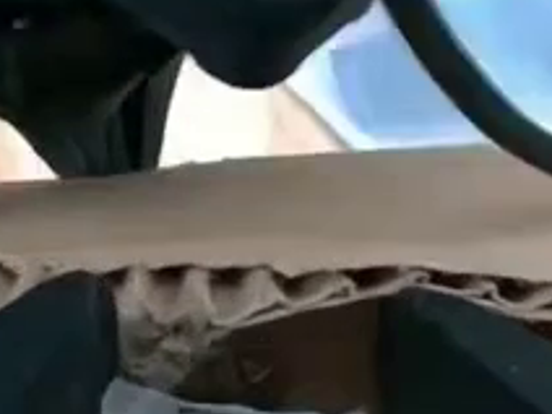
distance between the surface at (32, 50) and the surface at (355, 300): 9.4 centimeters
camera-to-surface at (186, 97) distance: 52.0 centimeters
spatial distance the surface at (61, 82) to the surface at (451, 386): 11.6 centimeters
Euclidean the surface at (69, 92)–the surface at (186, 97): 34.7 centimeters
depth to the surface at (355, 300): 11.0 centimeters
